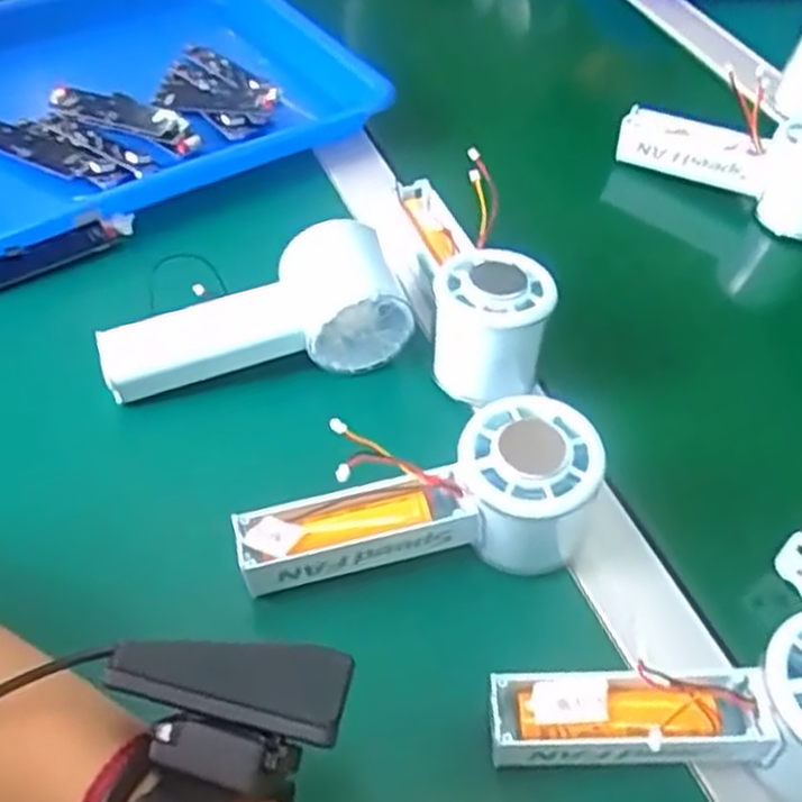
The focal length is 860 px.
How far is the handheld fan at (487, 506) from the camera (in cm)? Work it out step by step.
Opposite edges: (232, 515), (601, 487)
Actual span ≈ 15.6 cm
Span in pixels = √((601 − 232)² + (515 − 487)²) = 370 px
Depth = focal length × actual span ÷ span in pixels = 860 × 15.6 ÷ 370 = 36.3 cm
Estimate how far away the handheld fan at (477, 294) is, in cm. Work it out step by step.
Opposite edges: (470, 148), (519, 394)
Actual span ≈ 13.1 cm
Span in pixels = √((519 − 470)² + (394 − 148)²) = 251 px
Depth = focal length × actual span ÷ span in pixels = 860 × 13.1 ÷ 251 = 44.9 cm
